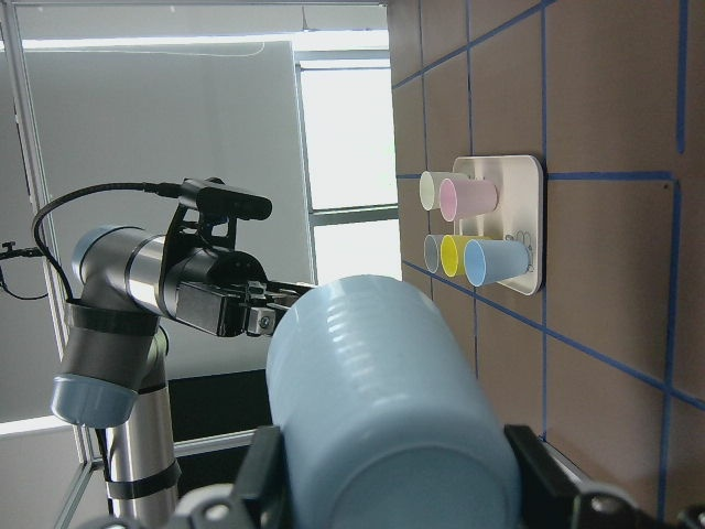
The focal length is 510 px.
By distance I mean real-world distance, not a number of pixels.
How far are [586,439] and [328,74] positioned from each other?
6.782 feet

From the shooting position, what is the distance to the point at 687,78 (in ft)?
1.65

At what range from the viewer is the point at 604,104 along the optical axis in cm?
62.2

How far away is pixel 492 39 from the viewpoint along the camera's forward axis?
0.86 meters

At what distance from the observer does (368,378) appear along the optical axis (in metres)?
0.13

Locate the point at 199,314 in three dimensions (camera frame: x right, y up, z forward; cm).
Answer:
(-10.8, -3.6, 34.4)

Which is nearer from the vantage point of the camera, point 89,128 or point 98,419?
point 98,419

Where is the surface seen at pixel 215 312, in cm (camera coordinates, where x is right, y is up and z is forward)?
(-9.3, -3.3, 32.8)

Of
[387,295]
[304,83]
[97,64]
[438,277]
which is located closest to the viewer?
[387,295]

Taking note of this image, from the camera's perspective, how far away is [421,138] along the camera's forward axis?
1236 mm

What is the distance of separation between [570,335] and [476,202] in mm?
275

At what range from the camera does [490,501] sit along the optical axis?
12.1 centimetres

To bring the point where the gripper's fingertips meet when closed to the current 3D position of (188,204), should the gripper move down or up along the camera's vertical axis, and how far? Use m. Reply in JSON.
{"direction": "up", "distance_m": 0.106}

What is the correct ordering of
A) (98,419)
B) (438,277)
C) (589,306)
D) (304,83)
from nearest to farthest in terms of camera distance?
(98,419) < (589,306) < (438,277) < (304,83)

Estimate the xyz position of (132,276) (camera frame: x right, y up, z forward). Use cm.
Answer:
(-19.7, -1.3, 44.2)

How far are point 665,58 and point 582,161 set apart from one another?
168mm

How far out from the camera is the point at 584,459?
740 mm

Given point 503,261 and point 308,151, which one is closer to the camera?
point 503,261

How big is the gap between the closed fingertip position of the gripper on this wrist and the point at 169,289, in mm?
293

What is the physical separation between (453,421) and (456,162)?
971 millimetres

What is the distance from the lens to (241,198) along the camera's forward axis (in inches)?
17.06

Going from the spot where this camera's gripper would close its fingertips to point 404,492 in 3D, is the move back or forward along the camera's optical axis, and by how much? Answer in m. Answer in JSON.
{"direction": "back", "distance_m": 0.042}

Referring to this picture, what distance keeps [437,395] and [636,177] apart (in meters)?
0.56

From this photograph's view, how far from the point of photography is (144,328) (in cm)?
49.2

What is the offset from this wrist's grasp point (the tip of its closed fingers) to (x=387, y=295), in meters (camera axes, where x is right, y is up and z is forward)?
(-0.001, 0.049, 0.010)

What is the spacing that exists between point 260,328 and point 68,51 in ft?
7.46

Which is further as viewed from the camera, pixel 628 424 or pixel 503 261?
pixel 503 261
